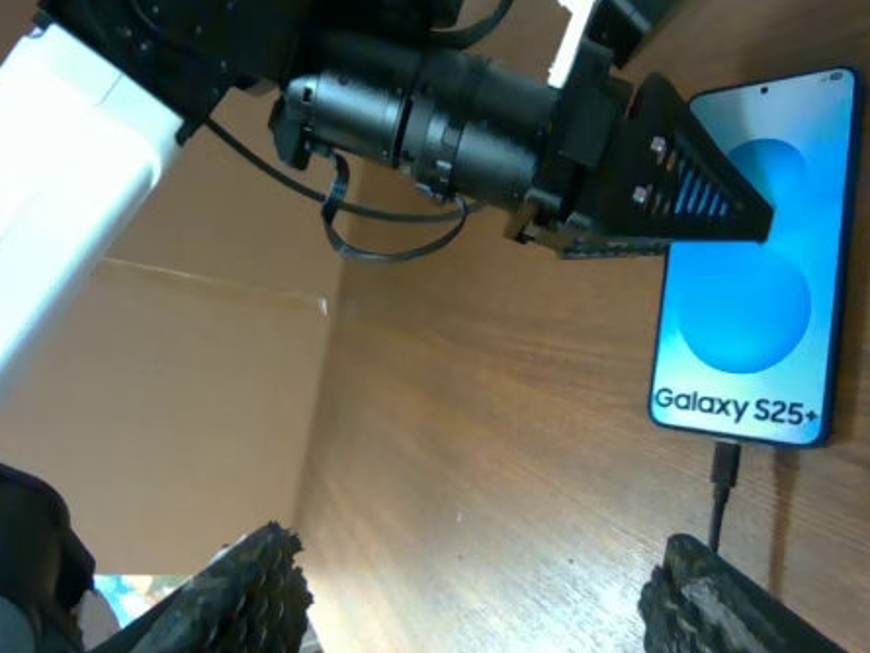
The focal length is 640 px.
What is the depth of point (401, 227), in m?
0.72
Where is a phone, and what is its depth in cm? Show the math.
Location: (753, 294)
Endpoints: (738, 438), (773, 80)
Size in the image = sqrt((773 - 738)^2 + (438 - 80)^2) = 360 px
Real size ≈ 16.2 cm
Distance from the camera = focal length * real size / size in the image = 640 * 16.2 / 360 = 28.8 cm
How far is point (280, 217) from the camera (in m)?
0.88
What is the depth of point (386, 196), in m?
0.78
